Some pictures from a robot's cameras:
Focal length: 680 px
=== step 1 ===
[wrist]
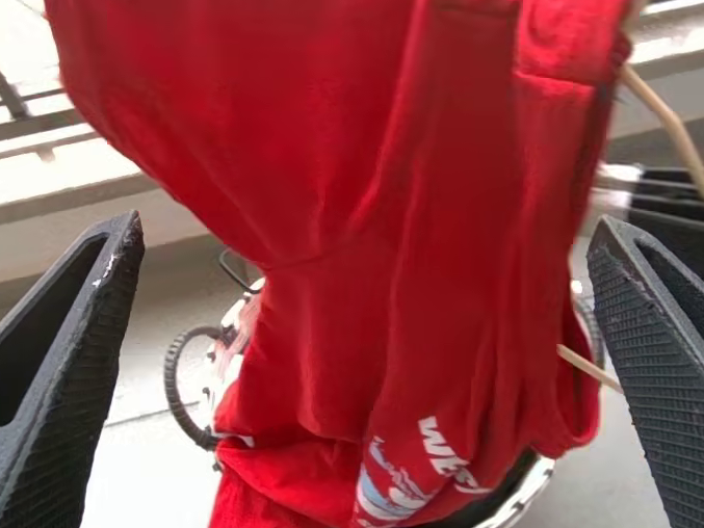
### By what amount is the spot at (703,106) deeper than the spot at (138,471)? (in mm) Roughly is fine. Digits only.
211

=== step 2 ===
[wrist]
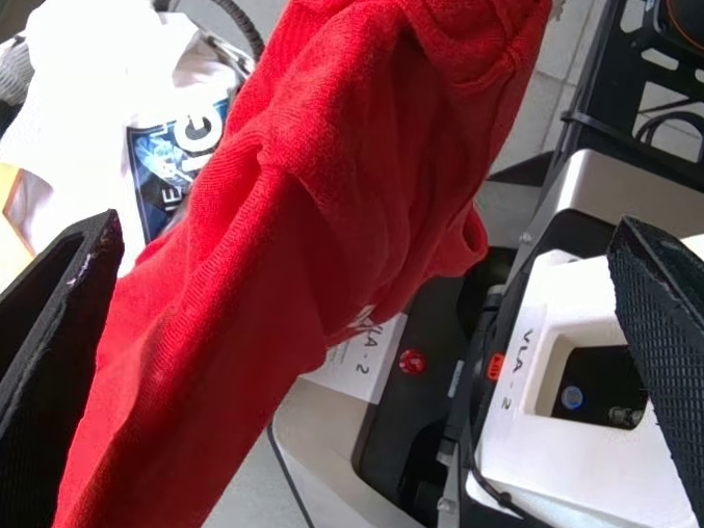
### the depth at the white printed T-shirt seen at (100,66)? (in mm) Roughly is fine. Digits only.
623

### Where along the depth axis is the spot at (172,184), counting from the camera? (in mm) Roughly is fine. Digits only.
617

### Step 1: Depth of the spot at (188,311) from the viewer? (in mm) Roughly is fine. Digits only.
1090

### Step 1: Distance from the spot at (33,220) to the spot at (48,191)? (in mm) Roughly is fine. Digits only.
67

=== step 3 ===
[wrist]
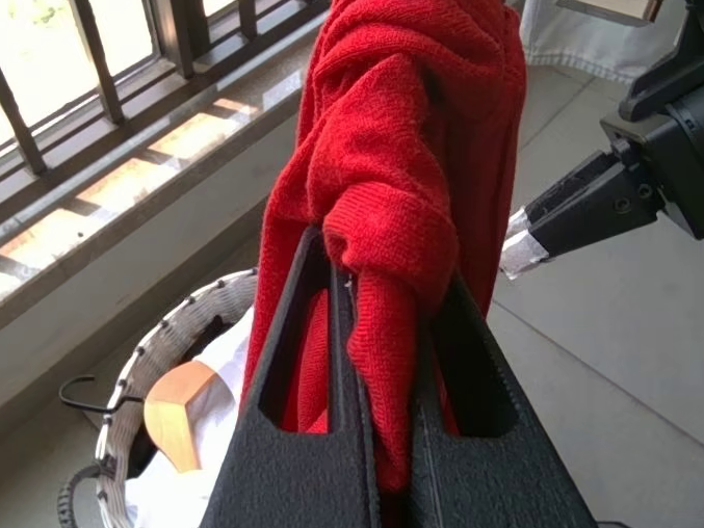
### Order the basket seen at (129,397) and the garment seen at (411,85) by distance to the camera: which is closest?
garment

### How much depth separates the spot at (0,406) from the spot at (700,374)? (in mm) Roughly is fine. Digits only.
179

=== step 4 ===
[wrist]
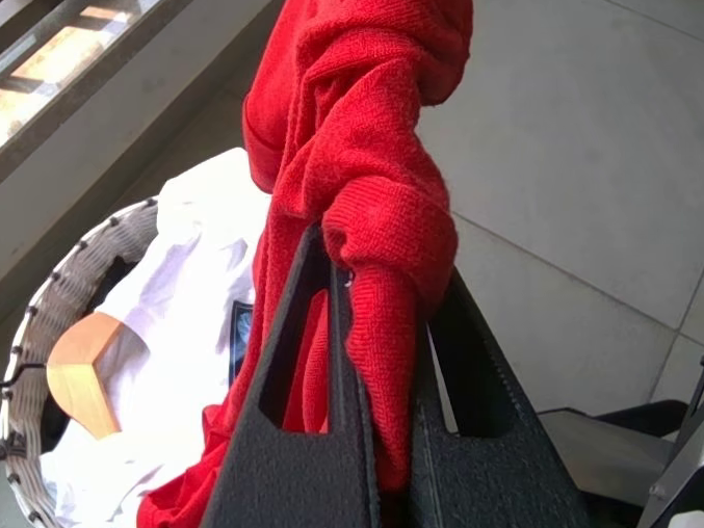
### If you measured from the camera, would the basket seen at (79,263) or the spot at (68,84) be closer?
basket seen at (79,263)

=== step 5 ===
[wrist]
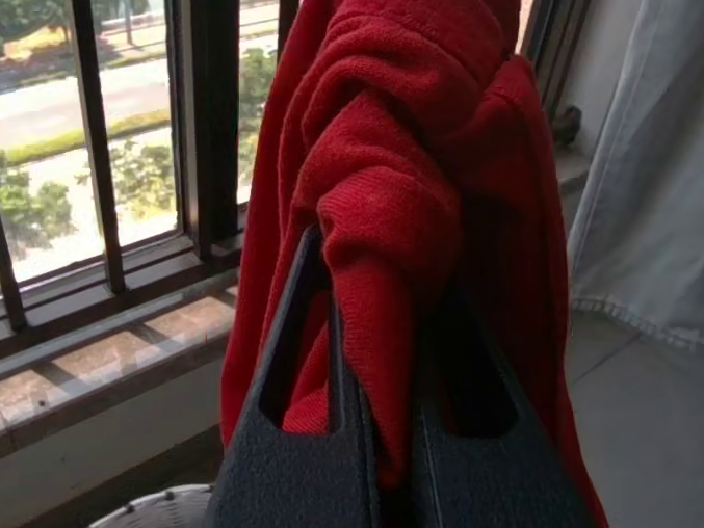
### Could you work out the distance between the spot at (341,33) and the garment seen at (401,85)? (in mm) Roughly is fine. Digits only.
17

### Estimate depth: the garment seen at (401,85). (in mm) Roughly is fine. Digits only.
90

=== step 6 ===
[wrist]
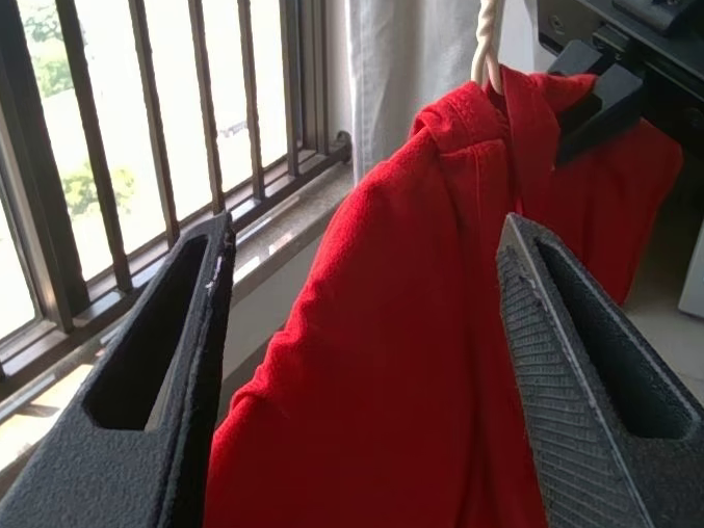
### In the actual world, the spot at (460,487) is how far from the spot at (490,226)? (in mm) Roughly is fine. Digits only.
90

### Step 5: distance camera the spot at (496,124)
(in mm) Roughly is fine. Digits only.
94

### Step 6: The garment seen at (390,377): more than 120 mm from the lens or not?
yes

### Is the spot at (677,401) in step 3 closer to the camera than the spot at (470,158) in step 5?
no

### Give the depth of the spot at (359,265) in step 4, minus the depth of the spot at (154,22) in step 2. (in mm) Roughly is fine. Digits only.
-530

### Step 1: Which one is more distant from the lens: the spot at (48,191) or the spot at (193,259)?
spot at (193,259)

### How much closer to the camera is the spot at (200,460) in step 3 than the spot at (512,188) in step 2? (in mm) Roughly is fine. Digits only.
124

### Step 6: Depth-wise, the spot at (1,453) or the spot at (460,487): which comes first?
spot at (460,487)

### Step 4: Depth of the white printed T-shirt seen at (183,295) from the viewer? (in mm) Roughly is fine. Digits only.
635

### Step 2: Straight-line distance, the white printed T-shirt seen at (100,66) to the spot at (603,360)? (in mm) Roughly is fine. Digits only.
510

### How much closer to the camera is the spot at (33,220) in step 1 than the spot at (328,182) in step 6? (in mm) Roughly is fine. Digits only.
673

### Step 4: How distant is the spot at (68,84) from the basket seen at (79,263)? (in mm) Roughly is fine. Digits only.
292

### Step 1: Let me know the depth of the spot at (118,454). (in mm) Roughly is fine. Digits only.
976

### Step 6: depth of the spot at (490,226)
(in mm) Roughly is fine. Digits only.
227

